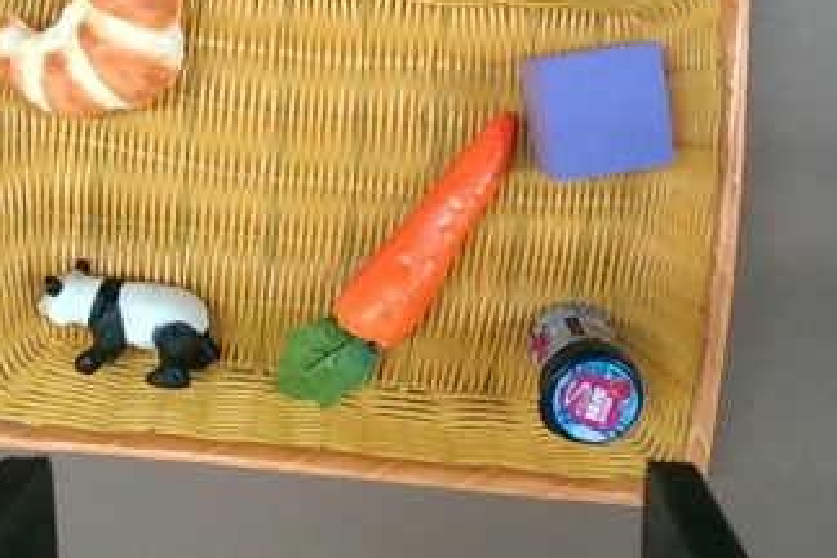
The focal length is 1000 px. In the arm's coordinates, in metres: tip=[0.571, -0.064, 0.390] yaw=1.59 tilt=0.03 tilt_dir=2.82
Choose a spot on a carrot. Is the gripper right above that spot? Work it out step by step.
Carrot: pixel (424, 254)
Spot straight below the gripper: (387, 214)
Offset right in the picture: about 0.020 m
Offset up in the picture: about -0.017 m
Picture right, in the arm's axes = (cos(yaw), sin(yaw)) = (cos(1.59), sin(1.59)) = (-0.019, 1.000)
Picture up, in the arm's axes = (-sin(yaw), cos(yaw)) = (-1.000, -0.019)
Move = offset right * picture right + offset up * picture up = 0.020 * (-0.019, 1.000) + (-0.017) * (-1.000, -0.019) = (0.017, 0.020) m
Goal = tip + move = (0.571, -0.064) + (0.017, 0.020) = (0.588, -0.044) m
Distance to move = sqrt(0.017^2 + 0.020^2) = 0.026 m
Lined up (within 0.02 m)? 0.026 >= 0.02, so no
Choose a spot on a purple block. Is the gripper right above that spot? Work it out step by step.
Purple block: pixel (592, 109)
Spot straight below the gripper: (387, 214)
Offset right in the picture: about 0.101 m
Offset up in the picture: about 0.057 m
Picture right, in the arm's axes = (cos(yaw), sin(yaw)) = (cos(1.59), sin(1.59)) = (-0.019, 1.000)
Picture up, in the arm's axes = (-sin(yaw), cos(yaw)) = (-1.000, -0.019)
Move = offset right * picture right + offset up * picture up = 0.101 * (-0.019, 1.000) + 0.057 * (-1.000, -0.019) = (-0.059, 0.100) m
Goal = tip + move = (0.571, -0.064) + (-0.059, 0.100) = (0.512, 0.036) m
Distance to move = sqrt((-0.059)^2 + 0.100^2) = 0.116 m
Lined up (within 0.02 m)? 0.116 >= 0.02, so no
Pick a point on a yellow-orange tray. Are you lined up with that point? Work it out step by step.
Yellow-orange tray: pixel (350, 458)
Spot straight below the gripper: (387, 214)
Offset right in the picture: about -0.020 m
Offset up in the picture: about -0.116 m
Picture right, in the arm's axes = (cos(yaw), sin(yaw)) = (cos(1.59), sin(1.59)) = (-0.019, 1.000)
Picture up, in the arm's axes = (-sin(yaw), cos(yaw)) = (-1.000, -0.019)
Move = offset right * picture right + offset up * picture up = -0.020 * (-0.019, 1.000) + (-0.116) * (-1.000, -0.019) = (0.116, -0.018) m
Goal = tip + move = (0.571, -0.064) + (0.116, -0.018) = (0.687, -0.082) m
Distance to move = sqrt(0.116^2 + (-0.018)^2) = 0.117 m
Lined up (within 0.02 m)? 0.117 >= 0.02, so no
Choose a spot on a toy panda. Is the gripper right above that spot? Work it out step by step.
Toy panda: pixel (127, 324)
Spot straight below the gripper: (387, 214)
Offset right in the picture: about -0.137 m
Offset up in the picture: about -0.051 m
Picture right, in the arm's axes = (cos(yaw), sin(yaw)) = (cos(1.59), sin(1.59)) = (-0.019, 1.000)
Picture up, in the arm's axes = (-sin(yaw), cos(yaw)) = (-1.000, -0.019)
Move = offset right * picture right + offset up * picture up = -0.137 * (-0.019, 1.000) + (-0.051) * (-1.000, -0.019) = (0.054, -0.136) m
Goal = tip + move = (0.571, -0.064) + (0.054, -0.136) = (0.625, -0.200) m
Distance to move = sqrt(0.054^2 + (-0.136)^2) = 0.146 m
Lined up (within 0.02 m)? 0.146 >= 0.02, so no
